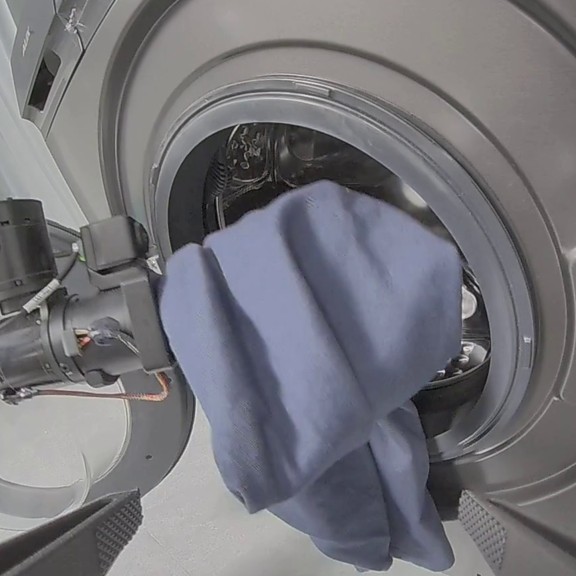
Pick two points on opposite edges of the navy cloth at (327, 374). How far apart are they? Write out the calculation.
Real size ≈ 12.2 cm
Endpoints: (182, 369), (429, 378)
Size in the image = √((429 − 182)² + (378 − 369)²) = 247 px
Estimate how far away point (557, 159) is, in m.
0.103
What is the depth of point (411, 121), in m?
0.132
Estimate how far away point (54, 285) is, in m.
0.200
